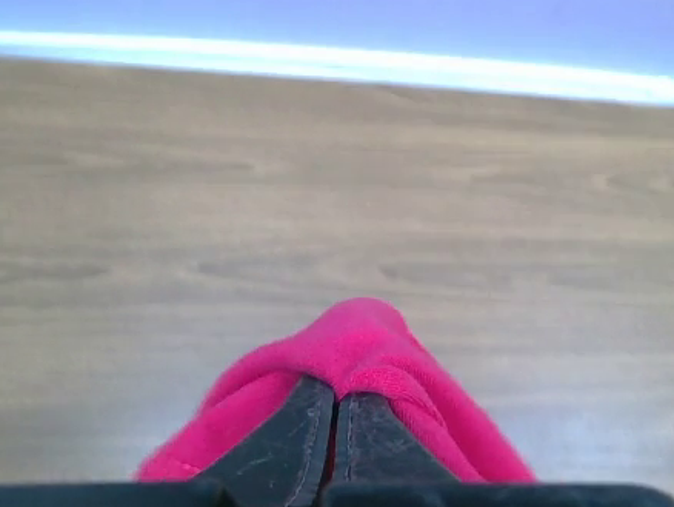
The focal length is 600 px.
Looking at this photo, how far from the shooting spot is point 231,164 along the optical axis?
0.413 meters

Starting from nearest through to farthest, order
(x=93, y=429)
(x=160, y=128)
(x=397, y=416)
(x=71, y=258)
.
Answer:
(x=397, y=416) < (x=93, y=429) < (x=71, y=258) < (x=160, y=128)

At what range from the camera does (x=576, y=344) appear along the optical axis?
381 millimetres

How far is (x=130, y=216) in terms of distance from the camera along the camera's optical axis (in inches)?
15.73

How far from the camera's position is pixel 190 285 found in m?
0.386

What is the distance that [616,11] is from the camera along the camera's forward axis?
0.390 metres

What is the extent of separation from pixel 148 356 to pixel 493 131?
0.906 ft

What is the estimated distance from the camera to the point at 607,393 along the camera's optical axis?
0.372 meters

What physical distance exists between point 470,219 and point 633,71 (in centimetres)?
17.3

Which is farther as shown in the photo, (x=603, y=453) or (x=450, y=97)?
(x=450, y=97)

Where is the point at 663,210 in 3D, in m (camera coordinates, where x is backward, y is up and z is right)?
(-0.413, 0.030, 0.229)

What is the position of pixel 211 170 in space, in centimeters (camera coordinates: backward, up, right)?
(-41.2, 5.5, -8.3)

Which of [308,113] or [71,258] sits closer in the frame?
[71,258]

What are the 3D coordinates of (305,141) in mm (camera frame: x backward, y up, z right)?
(-420, 76, -21)

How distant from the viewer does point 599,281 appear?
0.395 metres

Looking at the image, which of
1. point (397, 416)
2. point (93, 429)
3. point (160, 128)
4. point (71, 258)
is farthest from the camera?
point (160, 128)

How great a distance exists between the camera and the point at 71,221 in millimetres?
397

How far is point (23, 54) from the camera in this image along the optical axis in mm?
435

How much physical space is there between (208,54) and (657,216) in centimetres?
33.4

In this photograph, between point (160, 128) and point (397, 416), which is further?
point (160, 128)

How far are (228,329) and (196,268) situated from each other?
45mm

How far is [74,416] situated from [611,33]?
0.424 m
